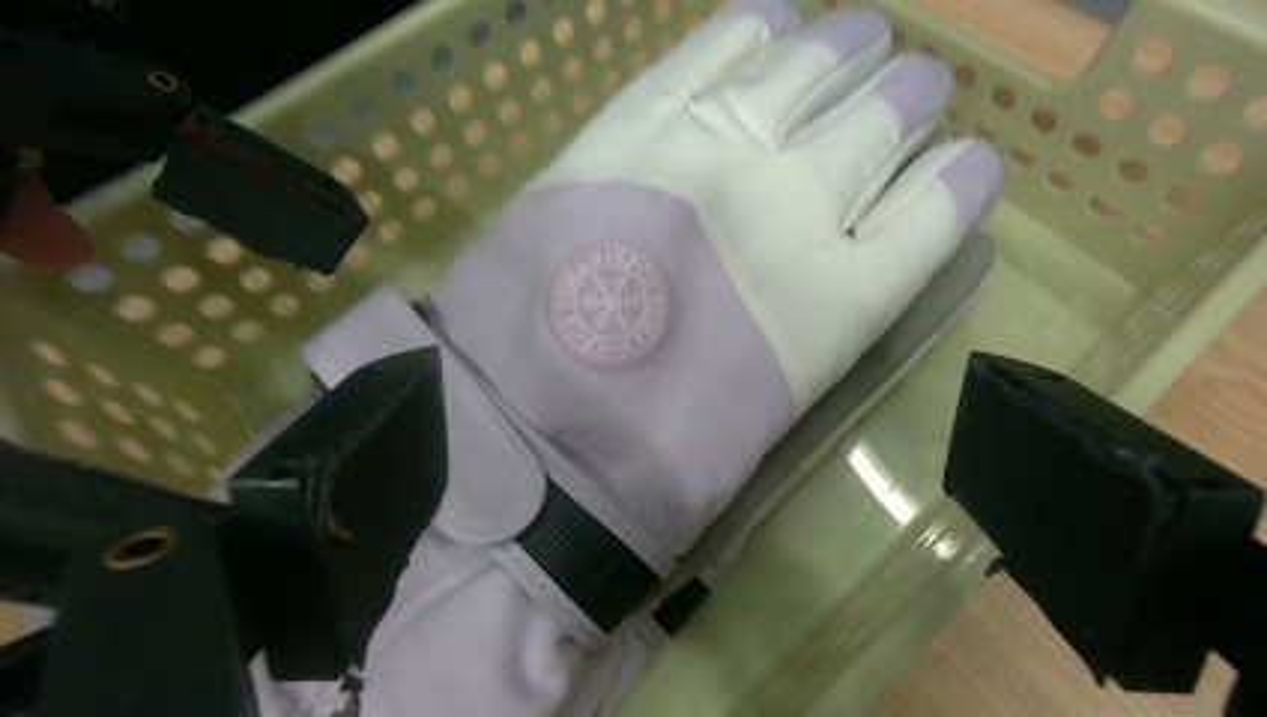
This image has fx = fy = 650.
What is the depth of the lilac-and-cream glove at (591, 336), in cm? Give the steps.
Physical size ≈ 8.7 cm
Edge pixels: (483, 242), (749, 473)
Size in pixels = √((749 - 483)² + (473 - 242)²) = 352 px
Distance from the camera = focal length × physical size / size in pixels = 650 × 8.7 / 352 = 16.1 cm
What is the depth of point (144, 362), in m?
0.20
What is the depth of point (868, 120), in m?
0.17
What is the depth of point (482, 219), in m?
0.26
